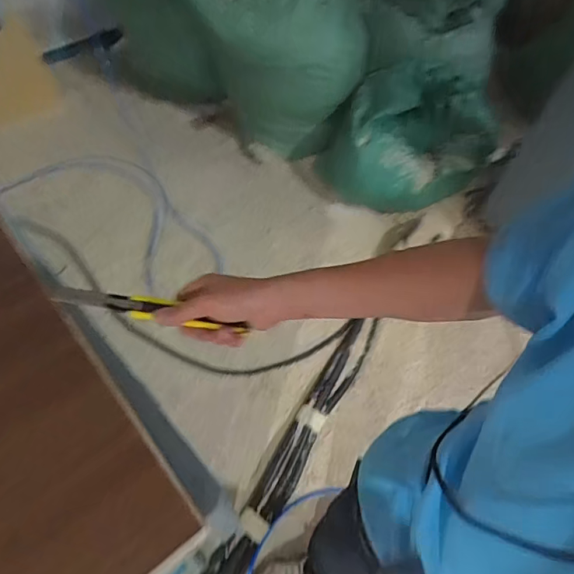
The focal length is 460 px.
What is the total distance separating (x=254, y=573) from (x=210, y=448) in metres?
0.355

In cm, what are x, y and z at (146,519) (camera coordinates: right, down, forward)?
(-17.5, 28.9, 56.9)

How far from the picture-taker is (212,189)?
208.2 cm

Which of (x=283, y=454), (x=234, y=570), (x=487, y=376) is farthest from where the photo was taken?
(x=487, y=376)

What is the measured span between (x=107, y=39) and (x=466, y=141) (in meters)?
1.795

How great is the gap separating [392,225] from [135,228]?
107.2 centimetres

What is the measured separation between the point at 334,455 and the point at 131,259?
971 mm

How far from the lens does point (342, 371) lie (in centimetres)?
151.4

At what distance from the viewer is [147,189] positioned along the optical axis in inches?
79.61

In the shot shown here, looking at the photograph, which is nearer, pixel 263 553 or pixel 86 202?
pixel 263 553

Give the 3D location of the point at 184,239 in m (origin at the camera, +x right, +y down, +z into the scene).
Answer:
(-0.416, -0.192, 1.845)

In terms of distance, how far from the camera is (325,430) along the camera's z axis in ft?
4.724

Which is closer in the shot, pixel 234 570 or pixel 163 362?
pixel 234 570

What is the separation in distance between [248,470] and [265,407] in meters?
0.194

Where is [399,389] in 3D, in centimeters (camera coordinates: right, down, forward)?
(38.3, 34.9, 155.7)

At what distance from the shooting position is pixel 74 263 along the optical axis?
5.728ft

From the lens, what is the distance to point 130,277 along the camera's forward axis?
65.79 inches

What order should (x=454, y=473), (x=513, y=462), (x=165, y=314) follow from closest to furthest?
(x=513, y=462)
(x=454, y=473)
(x=165, y=314)

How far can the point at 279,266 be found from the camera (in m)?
1.866

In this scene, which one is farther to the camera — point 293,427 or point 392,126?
point 392,126

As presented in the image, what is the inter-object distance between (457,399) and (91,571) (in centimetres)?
129.7

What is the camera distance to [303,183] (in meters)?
2.048

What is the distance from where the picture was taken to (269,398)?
147.5 cm
